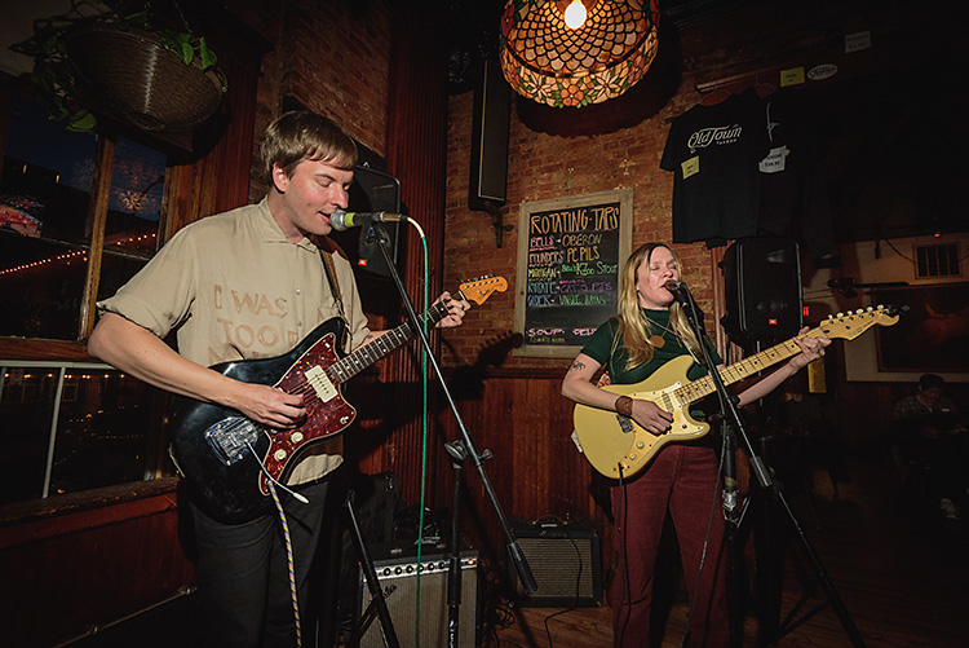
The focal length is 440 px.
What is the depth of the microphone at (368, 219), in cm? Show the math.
Opposite edges: (330, 220), (407, 220)
Physical span parallel to the image plane ≈ 26.2 cm
Span in the image = 407 - 330 = 77 px
Distance from the camera = focal length * physical span / span in the image = 440 * 26.2 / 77 = 149.7 cm
